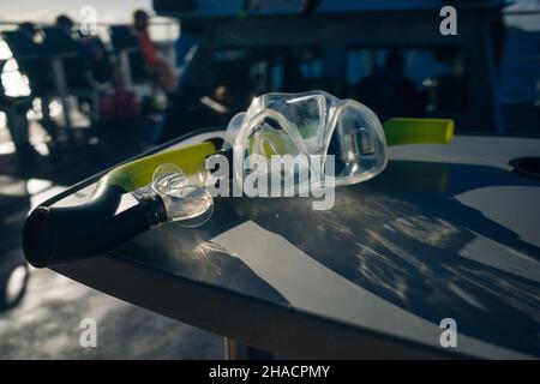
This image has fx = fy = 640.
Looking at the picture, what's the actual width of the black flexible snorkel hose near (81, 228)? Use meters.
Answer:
0.035 m.
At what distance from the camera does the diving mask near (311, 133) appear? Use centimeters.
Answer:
60.9 cm.
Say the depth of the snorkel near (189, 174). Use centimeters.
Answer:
55.5 cm.
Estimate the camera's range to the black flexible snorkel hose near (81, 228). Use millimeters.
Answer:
441 mm.
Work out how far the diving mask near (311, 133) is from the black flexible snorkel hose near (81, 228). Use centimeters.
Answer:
25.2 cm.
